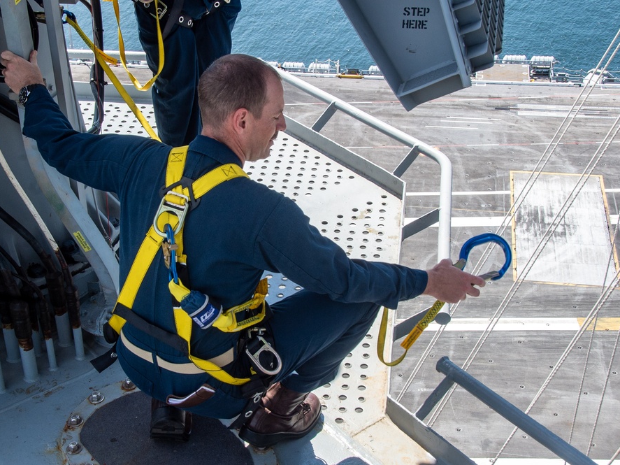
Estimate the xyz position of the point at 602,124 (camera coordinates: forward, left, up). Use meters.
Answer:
(28.73, -13.16, 4.88)

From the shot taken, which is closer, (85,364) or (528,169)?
(85,364)

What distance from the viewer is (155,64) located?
4.25 metres

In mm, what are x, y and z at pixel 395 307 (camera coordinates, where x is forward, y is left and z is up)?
(2597, -347, -304)

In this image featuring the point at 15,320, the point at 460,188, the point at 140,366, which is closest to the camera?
the point at 140,366

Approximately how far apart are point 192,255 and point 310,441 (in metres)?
1.26

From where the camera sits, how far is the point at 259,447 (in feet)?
9.76

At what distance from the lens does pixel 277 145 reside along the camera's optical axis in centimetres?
565

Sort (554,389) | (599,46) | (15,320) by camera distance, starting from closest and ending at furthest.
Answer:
(15,320)
(554,389)
(599,46)

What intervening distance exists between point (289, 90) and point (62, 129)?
29.5 m

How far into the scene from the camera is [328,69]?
3375 centimetres

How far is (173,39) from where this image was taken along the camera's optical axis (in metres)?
4.00

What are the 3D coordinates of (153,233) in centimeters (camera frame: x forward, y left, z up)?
(240, 59, 0)

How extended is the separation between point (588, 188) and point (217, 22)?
76.3 ft

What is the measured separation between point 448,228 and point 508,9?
48011 mm

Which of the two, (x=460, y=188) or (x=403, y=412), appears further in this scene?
(x=460, y=188)

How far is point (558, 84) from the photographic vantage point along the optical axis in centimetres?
3218

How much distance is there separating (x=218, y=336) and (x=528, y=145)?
1045 inches

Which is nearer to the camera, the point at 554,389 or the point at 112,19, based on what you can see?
the point at 554,389

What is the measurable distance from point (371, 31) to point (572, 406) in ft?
52.0

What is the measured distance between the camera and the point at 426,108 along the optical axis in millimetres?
29970

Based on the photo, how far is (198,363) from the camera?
253 centimetres

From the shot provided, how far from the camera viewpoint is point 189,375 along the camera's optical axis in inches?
103
